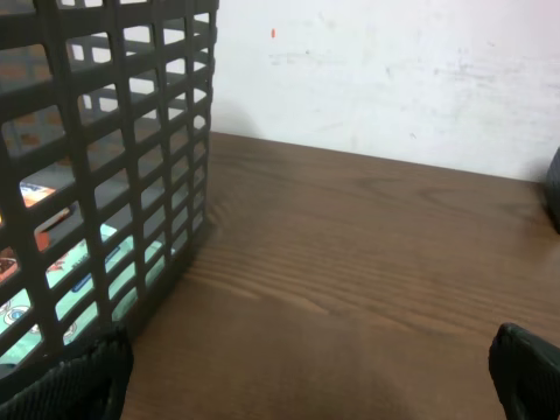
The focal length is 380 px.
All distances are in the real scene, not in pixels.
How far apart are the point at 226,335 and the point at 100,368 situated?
222 mm

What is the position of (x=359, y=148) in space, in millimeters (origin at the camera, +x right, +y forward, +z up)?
(129, 603, 99)

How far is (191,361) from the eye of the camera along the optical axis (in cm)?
28.2

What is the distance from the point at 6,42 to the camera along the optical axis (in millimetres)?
128

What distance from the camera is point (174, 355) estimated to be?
0.938 feet

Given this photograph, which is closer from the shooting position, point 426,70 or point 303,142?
point 426,70

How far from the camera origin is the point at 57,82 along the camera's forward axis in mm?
152

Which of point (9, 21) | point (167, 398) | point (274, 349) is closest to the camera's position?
point (9, 21)

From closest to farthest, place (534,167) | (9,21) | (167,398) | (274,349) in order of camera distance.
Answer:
(9,21) < (167,398) < (274,349) < (534,167)

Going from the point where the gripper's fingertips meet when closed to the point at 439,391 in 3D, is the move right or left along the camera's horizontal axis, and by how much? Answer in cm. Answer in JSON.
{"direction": "right", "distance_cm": 10.8}

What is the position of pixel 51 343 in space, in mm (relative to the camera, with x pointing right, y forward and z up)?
(-111, 192, -65)

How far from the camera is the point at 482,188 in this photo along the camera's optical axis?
0.523 metres

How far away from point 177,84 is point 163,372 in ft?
0.652

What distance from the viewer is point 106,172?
19.9 centimetres

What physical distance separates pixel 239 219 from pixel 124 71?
26.3 centimetres

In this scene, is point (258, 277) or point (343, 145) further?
point (343, 145)

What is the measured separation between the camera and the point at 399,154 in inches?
23.21

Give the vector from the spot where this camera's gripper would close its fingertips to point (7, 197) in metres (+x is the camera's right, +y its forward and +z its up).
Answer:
(-0.106, 0.051, 0.038)

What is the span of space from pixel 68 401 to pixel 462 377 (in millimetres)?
276

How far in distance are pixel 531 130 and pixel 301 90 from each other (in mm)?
341

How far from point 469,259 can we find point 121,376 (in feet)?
1.232

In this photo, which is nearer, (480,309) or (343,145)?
(480,309)

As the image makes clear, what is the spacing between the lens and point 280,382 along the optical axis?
0.879ft

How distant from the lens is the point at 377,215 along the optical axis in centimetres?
45.4

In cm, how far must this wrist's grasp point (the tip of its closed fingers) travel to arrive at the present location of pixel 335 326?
22.8

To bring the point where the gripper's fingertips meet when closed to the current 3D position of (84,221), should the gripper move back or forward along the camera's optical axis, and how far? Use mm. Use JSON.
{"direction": "forward", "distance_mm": 99}

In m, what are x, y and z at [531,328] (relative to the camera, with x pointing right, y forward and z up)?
(0.218, 0.311, -0.103)
